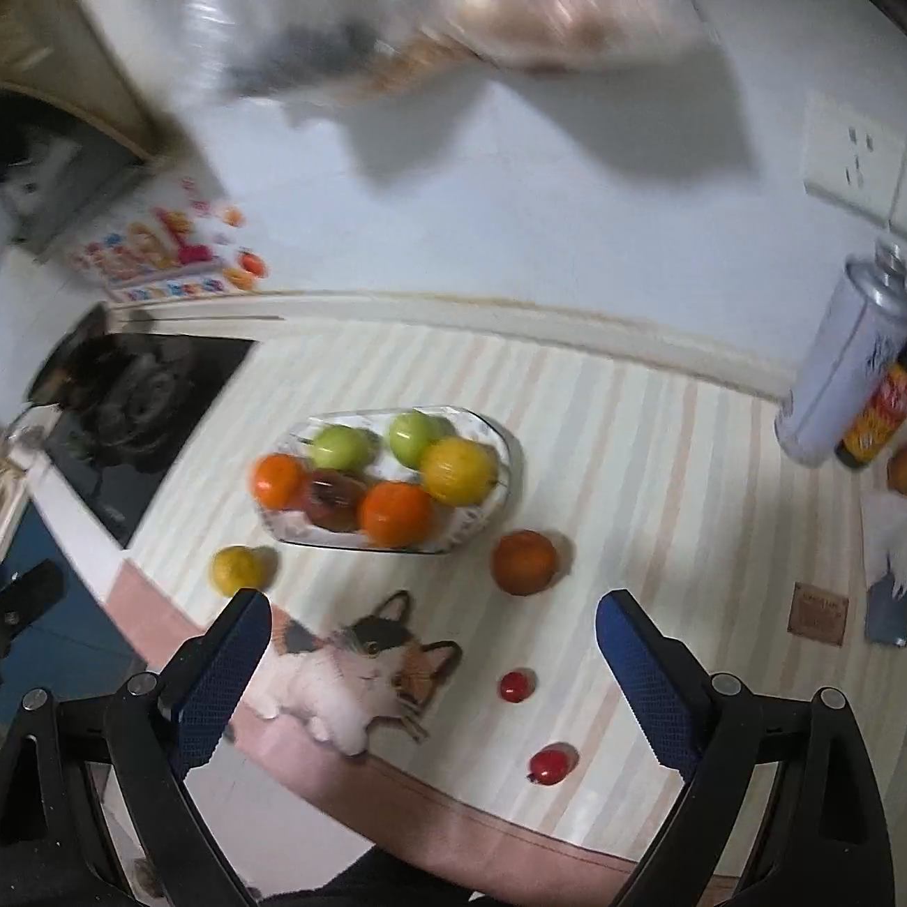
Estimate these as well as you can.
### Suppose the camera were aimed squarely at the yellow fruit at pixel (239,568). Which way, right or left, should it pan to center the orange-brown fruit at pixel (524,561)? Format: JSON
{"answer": "right"}

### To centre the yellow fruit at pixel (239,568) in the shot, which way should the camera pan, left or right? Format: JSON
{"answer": "left"}

